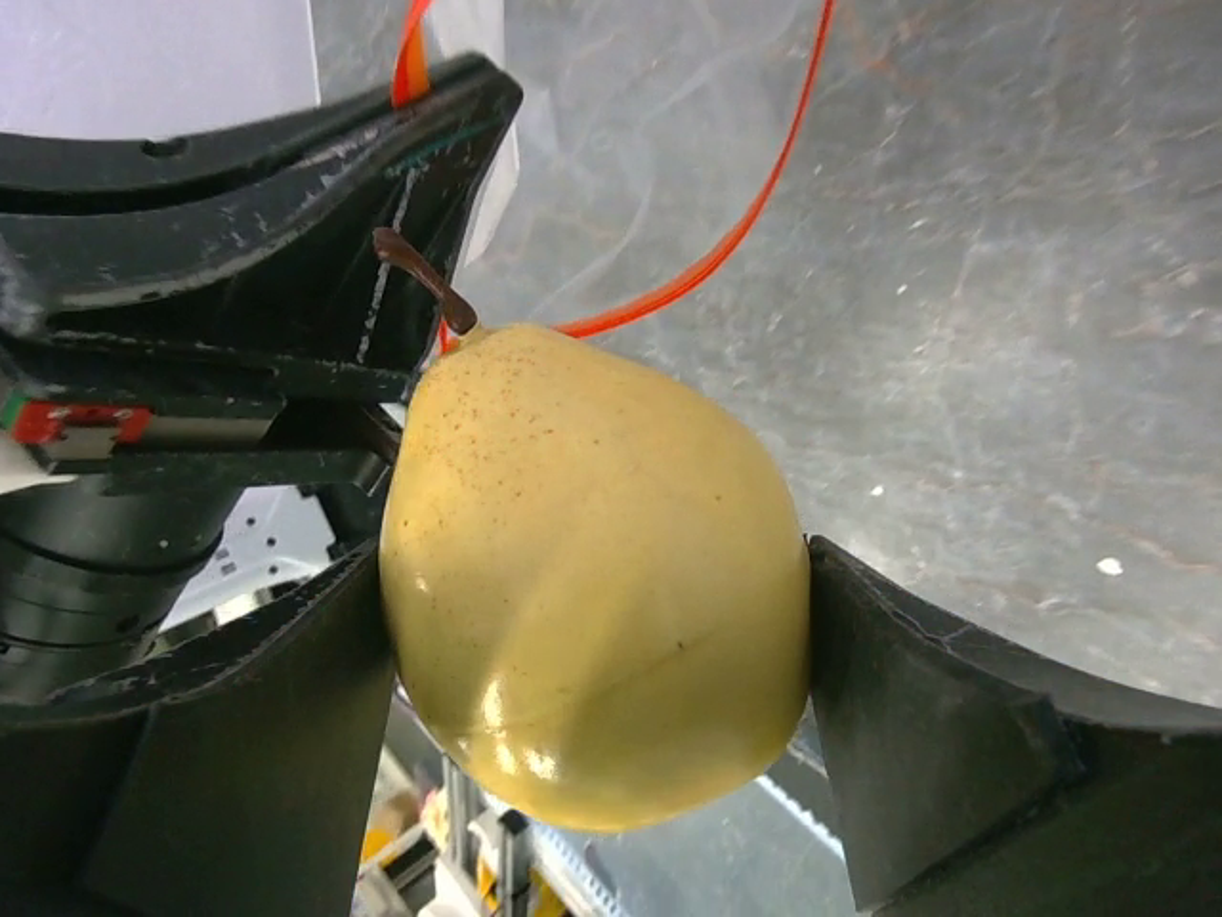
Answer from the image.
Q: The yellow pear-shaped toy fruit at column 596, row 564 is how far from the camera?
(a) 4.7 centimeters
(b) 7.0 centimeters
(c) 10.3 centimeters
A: (c)
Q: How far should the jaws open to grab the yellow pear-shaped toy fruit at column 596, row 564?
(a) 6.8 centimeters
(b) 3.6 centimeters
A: (a)
